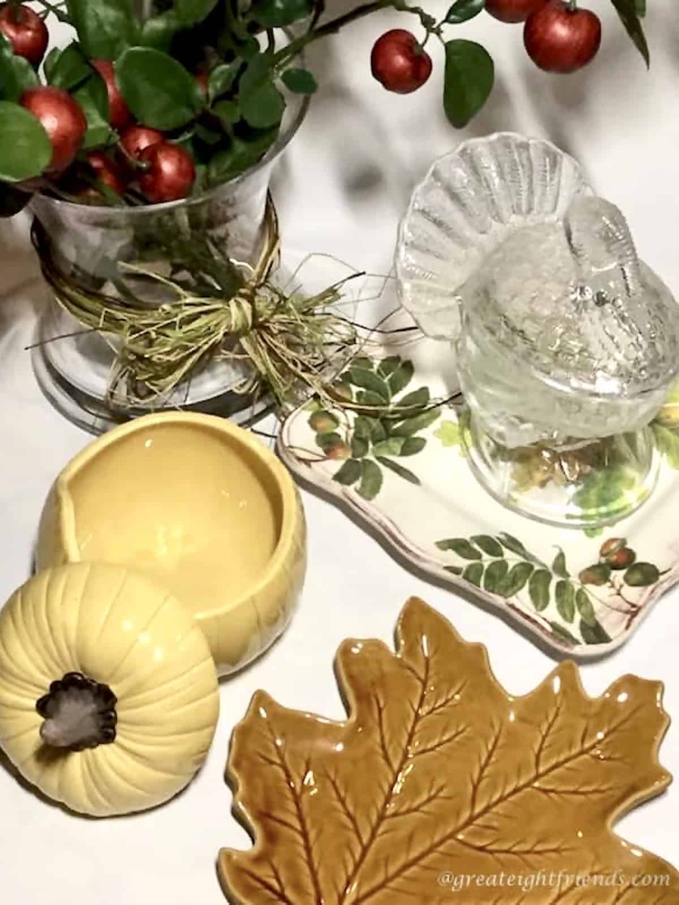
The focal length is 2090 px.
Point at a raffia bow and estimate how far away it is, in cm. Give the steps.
Position in the image: (209, 328)
Edge pixels: (57, 301), (356, 339)
Size in pixels = sqrt((356 - 57)**2 + (339 - 301)**2) = 301 px
Physical size ~ 12.7 cm
Depth = focal length * physical size / size in pixels = 2090 * 12.7 / 301 = 88.2 cm
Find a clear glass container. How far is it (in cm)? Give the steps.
Position in the image: (150, 250)
Edge pixels: (58, 407), (289, 95)
Size in pixels = sqrt((289 - 58)**2 + (407 - 95)**2) = 388 px
Physical size ~ 16.2 cm
Depth = focal length * physical size / size in pixels = 2090 * 16.2 / 388 = 87.3 cm
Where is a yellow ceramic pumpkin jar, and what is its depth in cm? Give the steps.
Position in the image: (188, 524)
Edge pixels: (76, 457), (299, 591)
Size in pixels = sqrt((299 - 76)**2 + (591 - 457)**2) = 260 px
Physical size ~ 10.9 cm
Depth = focal length * physical size / size in pixels = 2090 * 10.9 / 260 = 87.6 cm
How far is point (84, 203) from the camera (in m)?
0.824
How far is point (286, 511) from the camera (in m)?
0.834
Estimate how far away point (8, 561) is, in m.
0.884
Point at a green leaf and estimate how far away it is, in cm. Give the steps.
Position in the image: (466, 81)
Edge pixels: (461, 128), (470, 41)
Size in pixels = sqrt((470 - 461)**2 + (128 - 41)**2) = 87 px
Physical size ~ 3.4 cm
Depth = focal length * physical size / size in pixels = 2090 * 3.4 / 87 = 81.7 cm
